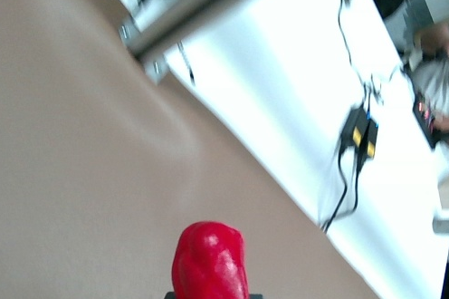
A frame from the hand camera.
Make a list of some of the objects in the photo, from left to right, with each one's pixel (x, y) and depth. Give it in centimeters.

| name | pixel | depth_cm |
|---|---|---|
| black power adapter | [353, 132] | 83.3 |
| black power adapter | [369, 140] | 87.9 |

